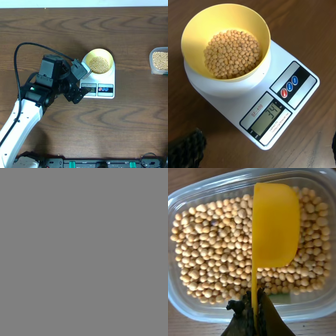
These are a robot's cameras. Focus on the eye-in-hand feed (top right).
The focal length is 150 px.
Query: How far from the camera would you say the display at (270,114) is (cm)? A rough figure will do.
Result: 24
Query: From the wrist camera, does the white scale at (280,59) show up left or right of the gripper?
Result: right
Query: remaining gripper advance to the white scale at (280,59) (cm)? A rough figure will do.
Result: 19
